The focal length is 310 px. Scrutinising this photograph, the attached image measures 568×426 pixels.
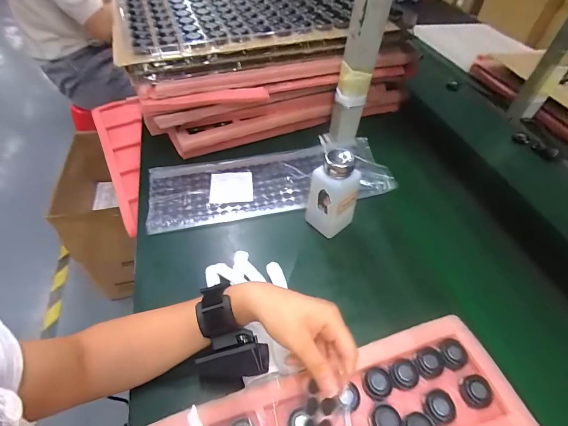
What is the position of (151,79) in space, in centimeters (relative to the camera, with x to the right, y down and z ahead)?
(-20.5, -20.7, 48.1)

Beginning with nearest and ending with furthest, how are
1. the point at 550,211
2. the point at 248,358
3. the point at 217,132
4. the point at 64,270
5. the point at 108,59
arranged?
the point at 248,358 < the point at 217,132 < the point at 550,211 < the point at 108,59 < the point at 64,270

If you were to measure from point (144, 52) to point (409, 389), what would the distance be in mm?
557

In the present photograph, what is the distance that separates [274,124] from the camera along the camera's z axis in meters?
0.590

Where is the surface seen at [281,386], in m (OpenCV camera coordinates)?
(-0.002, 0.173, 0.315)

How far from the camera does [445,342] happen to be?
13.85 inches

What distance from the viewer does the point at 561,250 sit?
57.5 centimetres

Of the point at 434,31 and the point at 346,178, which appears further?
the point at 434,31

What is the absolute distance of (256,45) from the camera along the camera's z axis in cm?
49.6

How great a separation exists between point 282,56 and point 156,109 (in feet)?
0.729

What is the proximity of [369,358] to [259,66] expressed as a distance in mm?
458

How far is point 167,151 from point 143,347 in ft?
1.175

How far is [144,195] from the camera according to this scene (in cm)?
51.5

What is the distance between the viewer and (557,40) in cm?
58.9

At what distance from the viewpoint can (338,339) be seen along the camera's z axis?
0.909 ft

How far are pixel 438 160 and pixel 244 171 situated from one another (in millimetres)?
454

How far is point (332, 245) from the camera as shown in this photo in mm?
462

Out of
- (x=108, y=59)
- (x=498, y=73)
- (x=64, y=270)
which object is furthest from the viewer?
(x=64, y=270)

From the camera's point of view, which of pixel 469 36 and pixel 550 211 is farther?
pixel 469 36

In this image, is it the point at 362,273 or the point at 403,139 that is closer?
the point at 362,273

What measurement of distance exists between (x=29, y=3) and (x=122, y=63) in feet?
2.964

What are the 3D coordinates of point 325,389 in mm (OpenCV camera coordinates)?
(34, 146, 261)

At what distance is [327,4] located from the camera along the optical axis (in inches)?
23.65
